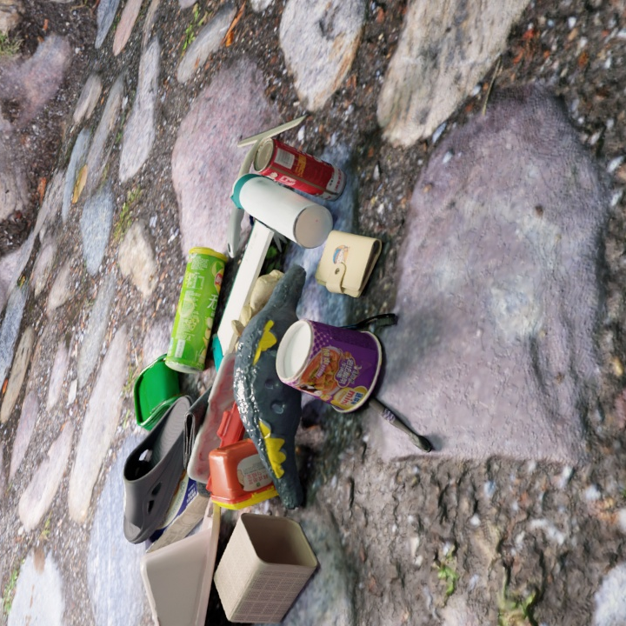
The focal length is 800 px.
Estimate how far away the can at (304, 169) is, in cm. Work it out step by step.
Edges: (253, 145), (344, 186)
True span parallel to the image plane ≈ 14.6 cm
Span in the image = √((344 - 253)² + (186 - 145)²) = 100 px
Distance from the camera = focal length × true span / span in the image = 800 × 14.6 / 100 = 116.8 cm
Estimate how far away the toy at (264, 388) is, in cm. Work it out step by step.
Edges: (293, 265), (290, 509)
True span parallel to the image plane ≈ 33.2 cm
Span in the image = √((293 - 290)² + (509 - 265)²) = 244 px
Distance from the camera = focal length × true span / span in the image = 800 × 33.2 / 244 = 108.9 cm
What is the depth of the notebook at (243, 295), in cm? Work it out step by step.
Edges: (265, 225), (221, 349)
True span parallel to the image plane ≈ 21.4 cm
Span in the image = √((265 - 221)² + (349 - 225)²) = 132 px
Distance from the camera = focal length × true span / span in the image = 800 × 21.4 / 132 = 129.7 cm
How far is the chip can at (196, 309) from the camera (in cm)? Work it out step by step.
Edges: (209, 248), (183, 372)
True span parallel to the image plane ≈ 22.7 cm
Span in the image = √((209 - 183)² + (372 - 248)²) = 127 px
Distance from the camera = focal length × true span / span in the image = 800 × 22.7 / 127 = 143.0 cm
